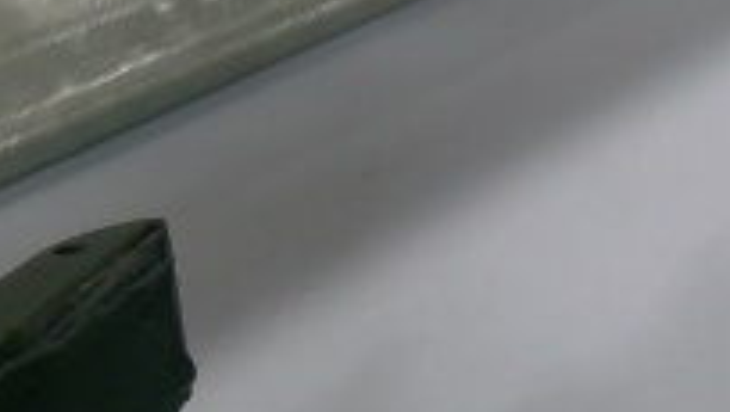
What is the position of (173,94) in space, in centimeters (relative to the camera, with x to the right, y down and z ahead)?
(-3.5, -2.1, 16.1)

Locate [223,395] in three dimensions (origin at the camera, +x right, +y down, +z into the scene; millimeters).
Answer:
(-22, 31, 129)

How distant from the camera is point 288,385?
0.13 m

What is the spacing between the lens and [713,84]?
164 millimetres

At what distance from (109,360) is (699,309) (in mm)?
101

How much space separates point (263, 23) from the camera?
174mm

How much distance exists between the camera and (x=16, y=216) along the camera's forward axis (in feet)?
0.50

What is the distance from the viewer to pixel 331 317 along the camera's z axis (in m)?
0.14

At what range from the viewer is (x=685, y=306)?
5.25 inches

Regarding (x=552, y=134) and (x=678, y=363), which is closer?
(x=678, y=363)

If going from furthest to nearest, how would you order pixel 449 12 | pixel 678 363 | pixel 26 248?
pixel 449 12 → pixel 26 248 → pixel 678 363

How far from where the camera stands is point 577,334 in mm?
132

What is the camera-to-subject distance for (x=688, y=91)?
6.41 inches

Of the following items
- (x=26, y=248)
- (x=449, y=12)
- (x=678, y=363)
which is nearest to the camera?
(x=678, y=363)

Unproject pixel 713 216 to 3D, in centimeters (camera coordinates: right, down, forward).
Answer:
(6.9, 0.2, 14.4)

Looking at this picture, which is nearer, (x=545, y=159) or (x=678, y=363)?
(x=678, y=363)

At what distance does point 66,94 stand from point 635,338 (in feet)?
0.37

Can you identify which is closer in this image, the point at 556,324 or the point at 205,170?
the point at 556,324

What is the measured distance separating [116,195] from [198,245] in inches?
0.76

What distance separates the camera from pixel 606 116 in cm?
15.9

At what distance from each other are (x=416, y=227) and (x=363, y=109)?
3.0cm

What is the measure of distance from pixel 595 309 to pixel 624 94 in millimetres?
54
